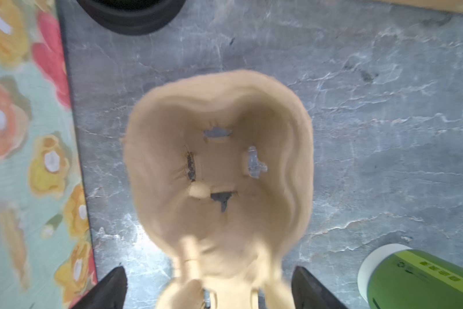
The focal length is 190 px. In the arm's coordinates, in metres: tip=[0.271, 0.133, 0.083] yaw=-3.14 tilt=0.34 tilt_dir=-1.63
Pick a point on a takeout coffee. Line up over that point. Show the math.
Takeout coffee: at (420, 294)
Spot straight below the gripper: (204, 219)
Error right in the picture ≈ 0.146 m
Error up in the picture ≈ -0.036 m
Picture right, in the arm's axes = (cos(yaw), sin(yaw)) = (cos(-3.14), sin(-3.14)) = (-1.000, -0.002)
Picture up, in the arm's axes = (-sin(yaw), cos(yaw)) = (0.002, -1.000)
Move = error right * picture right + error up * picture up = 0.146 * (-1.000, -0.002) + (-0.036) * (0.002, -1.000) = (-0.146, 0.036) m
New position = tip + move = (0.271, 0.133) + (-0.146, 0.036) = (0.125, 0.169) m
Length of the move = sqrt((-0.146)^2 + 0.036^2) = 0.150 m
Lined up before the move (within 0.02 m)? 0.150 >= 0.02, so no
